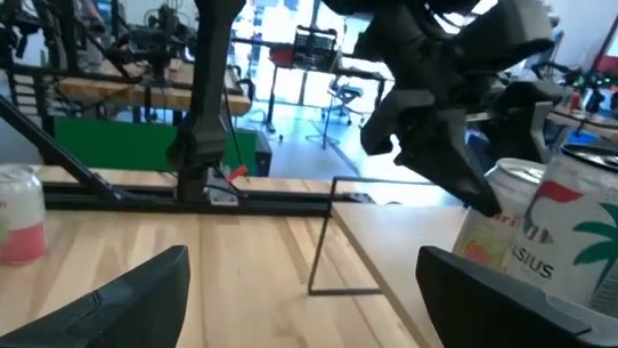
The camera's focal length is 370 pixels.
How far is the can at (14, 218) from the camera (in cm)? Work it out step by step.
Real span ≈ 12.8 cm
Endpoints: (6, 165), (22, 263)
Apparent span = √((22 - 6)² + (263 - 165)²) = 99 px
Distance = focal length × real span / apparent span = 370 × 12.8 / 99 = 47.8 cm
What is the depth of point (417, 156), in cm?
27.9
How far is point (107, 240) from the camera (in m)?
0.569
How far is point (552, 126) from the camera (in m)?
3.178
